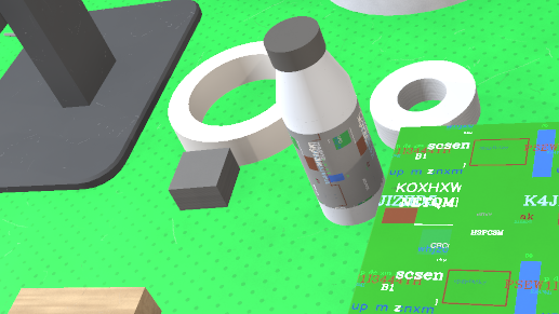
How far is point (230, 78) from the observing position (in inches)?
25.04

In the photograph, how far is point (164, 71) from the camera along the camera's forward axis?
2.207ft

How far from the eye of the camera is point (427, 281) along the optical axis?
15.14 inches

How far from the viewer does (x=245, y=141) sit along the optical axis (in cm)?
56.1

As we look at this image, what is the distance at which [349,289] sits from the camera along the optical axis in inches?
18.48
